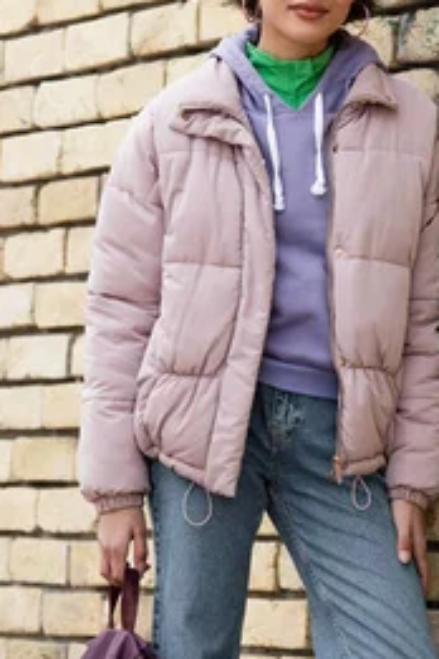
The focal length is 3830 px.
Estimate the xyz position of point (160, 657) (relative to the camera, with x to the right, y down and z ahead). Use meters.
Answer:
(-0.12, 0.64, 7.47)

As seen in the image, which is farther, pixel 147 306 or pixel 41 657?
pixel 41 657

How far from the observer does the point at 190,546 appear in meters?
7.37

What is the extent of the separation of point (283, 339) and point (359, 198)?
1.01ft

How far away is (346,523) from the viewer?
7.40 metres

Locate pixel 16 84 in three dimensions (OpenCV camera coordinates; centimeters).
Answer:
(-51, -61, 959)

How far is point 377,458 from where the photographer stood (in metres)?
7.38

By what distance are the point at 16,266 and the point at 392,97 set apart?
238 centimetres

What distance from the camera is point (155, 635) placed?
24.6 feet

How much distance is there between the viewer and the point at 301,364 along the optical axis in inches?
289

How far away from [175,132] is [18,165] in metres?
2.23

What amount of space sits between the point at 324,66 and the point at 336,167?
0.30m

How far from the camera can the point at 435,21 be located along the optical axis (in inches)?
302

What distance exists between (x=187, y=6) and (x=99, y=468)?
161 centimetres

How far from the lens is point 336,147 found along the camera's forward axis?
289 inches

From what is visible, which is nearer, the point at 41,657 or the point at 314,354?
the point at 314,354

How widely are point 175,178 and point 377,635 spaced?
37.7 inches

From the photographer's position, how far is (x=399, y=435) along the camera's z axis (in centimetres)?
747

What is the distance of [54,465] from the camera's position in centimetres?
940

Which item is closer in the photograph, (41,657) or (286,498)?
(286,498)

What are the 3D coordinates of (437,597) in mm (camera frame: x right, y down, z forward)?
(435, 533, 7612)
